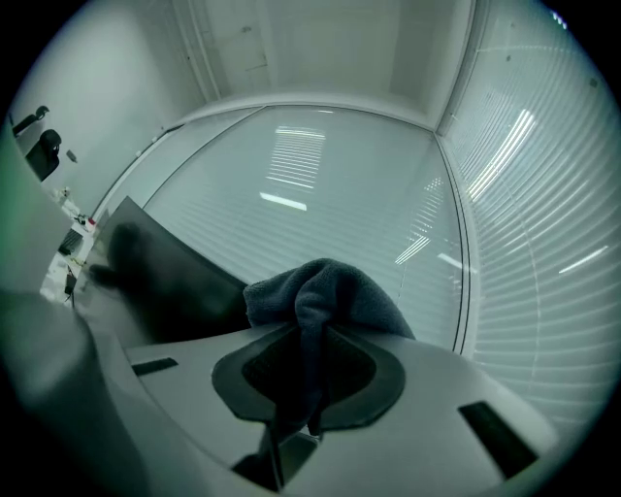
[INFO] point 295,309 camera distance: 9.4cm
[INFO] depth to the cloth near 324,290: 9.3cm
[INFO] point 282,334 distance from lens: 7.7cm
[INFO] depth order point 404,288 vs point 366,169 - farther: Point 366,169
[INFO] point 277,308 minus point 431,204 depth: -28.2cm
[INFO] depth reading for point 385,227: 35.4cm
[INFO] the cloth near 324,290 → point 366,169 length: 51.0cm
